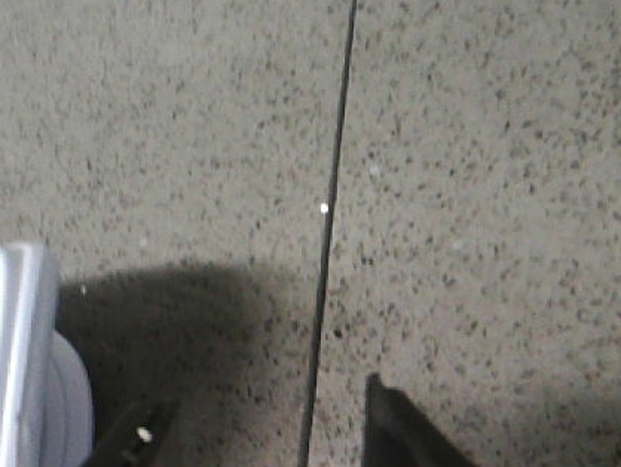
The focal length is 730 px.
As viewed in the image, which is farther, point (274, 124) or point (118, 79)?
point (118, 79)

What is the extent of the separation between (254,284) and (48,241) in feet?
0.364

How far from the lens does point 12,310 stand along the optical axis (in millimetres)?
171

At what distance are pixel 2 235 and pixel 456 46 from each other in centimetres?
21.0

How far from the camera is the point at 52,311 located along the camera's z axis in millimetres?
177

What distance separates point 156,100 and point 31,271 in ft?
0.488

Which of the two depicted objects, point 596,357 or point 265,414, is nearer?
point 596,357

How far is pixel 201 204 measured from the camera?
27.4cm

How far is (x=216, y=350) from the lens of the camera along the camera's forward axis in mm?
245

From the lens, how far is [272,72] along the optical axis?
0.283m

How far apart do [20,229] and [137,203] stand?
0.220 ft

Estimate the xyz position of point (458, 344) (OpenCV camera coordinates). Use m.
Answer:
(0.041, 0.031, 0.208)

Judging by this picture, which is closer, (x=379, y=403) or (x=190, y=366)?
(x=379, y=403)

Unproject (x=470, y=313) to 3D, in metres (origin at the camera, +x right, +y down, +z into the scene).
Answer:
(0.045, 0.022, 0.210)

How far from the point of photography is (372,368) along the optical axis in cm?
21.7

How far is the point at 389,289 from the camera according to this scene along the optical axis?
22.4 cm

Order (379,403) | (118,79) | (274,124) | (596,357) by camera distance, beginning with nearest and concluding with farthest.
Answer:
(379,403) → (596,357) → (274,124) → (118,79)

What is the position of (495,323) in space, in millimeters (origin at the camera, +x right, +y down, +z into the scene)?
(51, 25, 206)

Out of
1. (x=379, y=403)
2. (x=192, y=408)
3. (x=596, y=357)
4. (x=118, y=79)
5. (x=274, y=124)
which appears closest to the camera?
(x=379, y=403)

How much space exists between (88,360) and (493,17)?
0.611 ft

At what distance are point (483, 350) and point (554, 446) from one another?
30mm

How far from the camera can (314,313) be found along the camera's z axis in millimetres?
233

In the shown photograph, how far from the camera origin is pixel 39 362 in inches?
6.68
